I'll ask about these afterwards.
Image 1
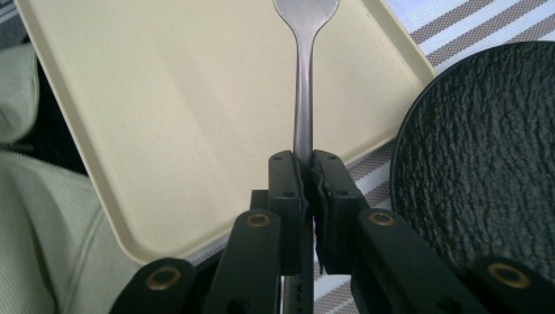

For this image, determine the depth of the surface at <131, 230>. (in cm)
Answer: 22.1
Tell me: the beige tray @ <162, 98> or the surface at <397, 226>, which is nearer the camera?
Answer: surface at <397, 226>
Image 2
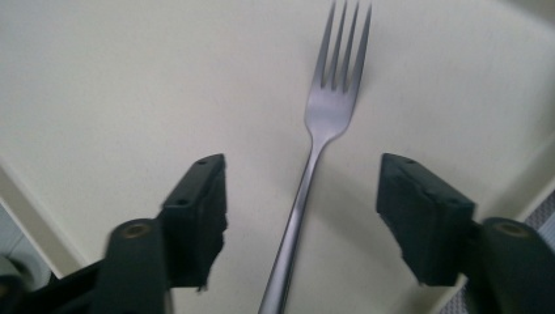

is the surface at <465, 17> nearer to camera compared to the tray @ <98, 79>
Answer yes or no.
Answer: yes
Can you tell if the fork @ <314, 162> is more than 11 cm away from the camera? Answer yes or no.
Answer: yes
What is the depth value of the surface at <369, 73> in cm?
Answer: 14.4
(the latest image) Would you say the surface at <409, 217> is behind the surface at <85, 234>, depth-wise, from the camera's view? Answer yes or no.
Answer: no
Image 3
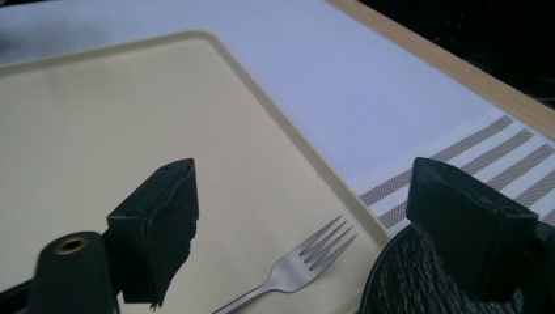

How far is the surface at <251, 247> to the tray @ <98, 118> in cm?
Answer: 19.9
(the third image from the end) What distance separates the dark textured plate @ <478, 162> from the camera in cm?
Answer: 20.3
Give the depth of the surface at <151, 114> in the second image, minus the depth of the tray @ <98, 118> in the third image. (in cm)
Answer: -10.1
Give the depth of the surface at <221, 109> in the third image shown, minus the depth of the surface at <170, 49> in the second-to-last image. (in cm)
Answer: 12.0
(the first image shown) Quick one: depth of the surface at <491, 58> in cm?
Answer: 20.5
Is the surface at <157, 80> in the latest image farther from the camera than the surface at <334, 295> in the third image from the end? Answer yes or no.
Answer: yes
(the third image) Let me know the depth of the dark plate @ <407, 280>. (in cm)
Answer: 17.7
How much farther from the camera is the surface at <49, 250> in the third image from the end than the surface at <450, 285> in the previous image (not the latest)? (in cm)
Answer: 17.7
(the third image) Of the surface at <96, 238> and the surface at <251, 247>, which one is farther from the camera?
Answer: surface at <251, 247>
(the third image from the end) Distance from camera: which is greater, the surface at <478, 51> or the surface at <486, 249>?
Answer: surface at <478, 51>
